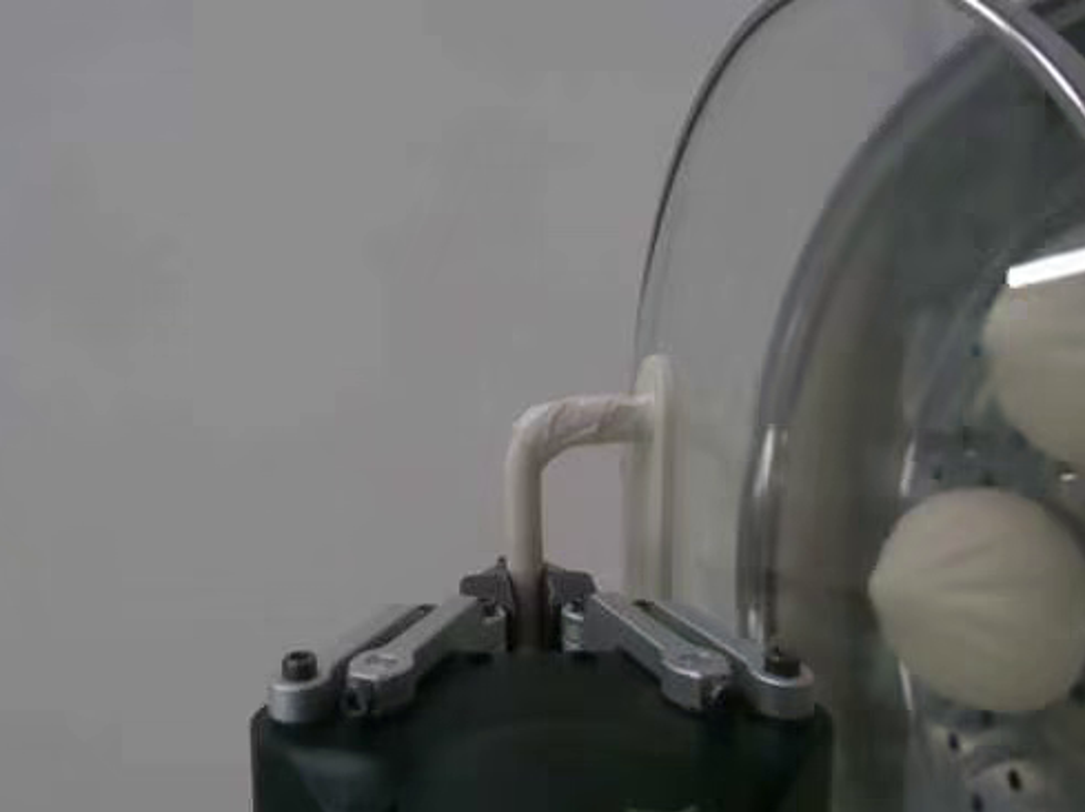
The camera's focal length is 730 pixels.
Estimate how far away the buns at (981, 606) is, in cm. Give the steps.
True size ≈ 7.6 cm
Opposite edges: (981, 489), (981, 708)
Size in the image = 708 - 489 = 219 px
Distance from the camera = focal length · true size / size in the image = 730 · 7.6 / 219 = 25.3 cm
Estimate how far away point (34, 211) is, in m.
0.57
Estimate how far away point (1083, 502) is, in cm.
23.6
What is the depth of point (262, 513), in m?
0.54
